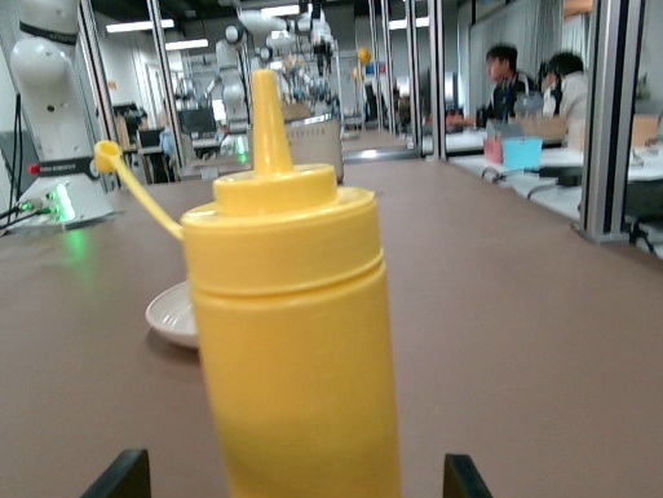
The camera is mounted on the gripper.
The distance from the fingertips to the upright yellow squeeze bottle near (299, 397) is 3.5cm.
